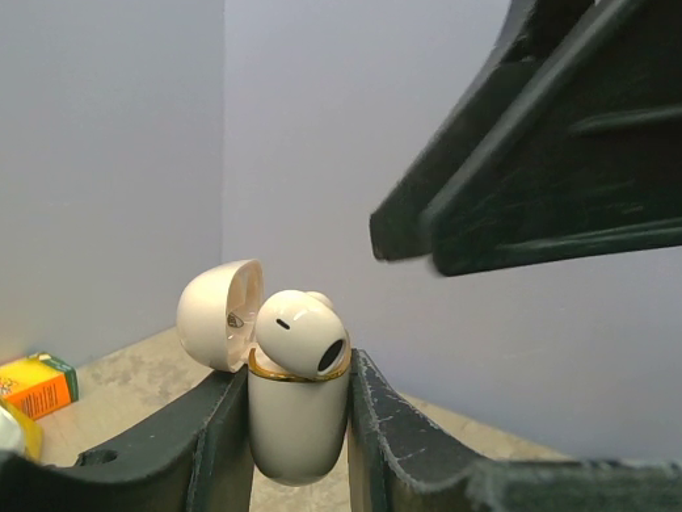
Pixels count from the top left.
I want to know how far the spot at pixel column 445, row 271 is from the camera. Answer in meters. Digits only.
Answer: 0.103
Depth estimate for the spot at pixel column 99, row 468, please. Answer in meters. Digits only.
Answer: 0.064
Could you estimate how much farther the spot at pixel column 218, row 172 is from the camera than the spot at pixel column 97, row 284, in meters? Digits only.
Answer: 0.167
what is distance of the spot at pixel column 96, row 272 to the camera
Answer in meters. Digits only.
Answer: 0.711
Kindly provide the distance between the spot at pixel column 445, row 271 and the spot at pixel column 97, row 284. Answer in meters. Digits only.
Answer: 0.716
Is the gap between the camera and the spot at pixel column 54, row 239 smaller than 1 metre? Answer yes or no.
Answer: yes
What's the camera depth reading for the spot at pixel column 81, row 172, in meters? Digits only.
Answer: 0.661
